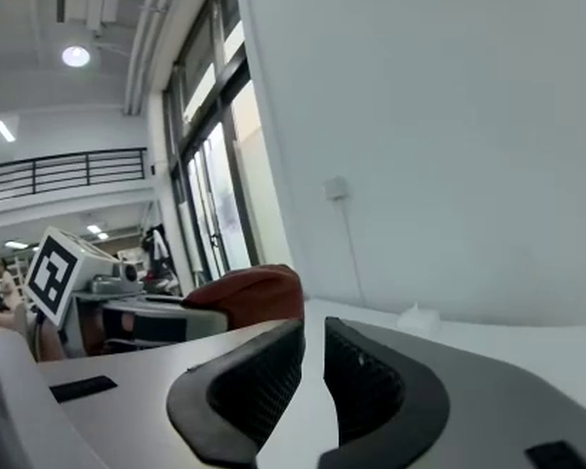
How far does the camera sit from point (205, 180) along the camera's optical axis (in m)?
2.681

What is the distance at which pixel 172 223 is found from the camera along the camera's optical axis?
394.5 centimetres

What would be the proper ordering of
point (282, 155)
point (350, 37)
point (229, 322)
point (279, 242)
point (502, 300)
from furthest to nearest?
1. point (279, 242)
2. point (282, 155)
3. point (350, 37)
4. point (502, 300)
5. point (229, 322)

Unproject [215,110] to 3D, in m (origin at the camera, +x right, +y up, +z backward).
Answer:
(-0.904, 1.373, -2.148)

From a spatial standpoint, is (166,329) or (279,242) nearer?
(166,329)

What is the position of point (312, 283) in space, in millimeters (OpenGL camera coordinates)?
(95, -249, -1074)

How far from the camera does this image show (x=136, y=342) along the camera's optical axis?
146 mm

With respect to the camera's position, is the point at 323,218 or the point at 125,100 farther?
the point at 125,100

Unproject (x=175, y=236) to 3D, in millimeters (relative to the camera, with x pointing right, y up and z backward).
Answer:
(-2265, -71, -3924)

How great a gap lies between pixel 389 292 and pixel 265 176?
1382 millimetres

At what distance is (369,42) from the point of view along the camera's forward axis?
1.868ft

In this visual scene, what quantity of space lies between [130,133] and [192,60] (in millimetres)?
2836

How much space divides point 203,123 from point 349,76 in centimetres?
230.7

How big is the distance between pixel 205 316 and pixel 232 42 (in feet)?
9.259

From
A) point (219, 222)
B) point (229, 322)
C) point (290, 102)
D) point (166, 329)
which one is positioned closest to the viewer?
point (166, 329)

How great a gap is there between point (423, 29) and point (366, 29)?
22.3cm

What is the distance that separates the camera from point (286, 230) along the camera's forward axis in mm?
1110

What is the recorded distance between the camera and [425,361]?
0.065m

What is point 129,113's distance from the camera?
4334mm

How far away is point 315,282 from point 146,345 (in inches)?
37.39

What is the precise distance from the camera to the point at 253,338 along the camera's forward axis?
0.091m

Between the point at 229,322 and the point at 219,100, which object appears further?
the point at 219,100

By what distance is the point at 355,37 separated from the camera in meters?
0.601
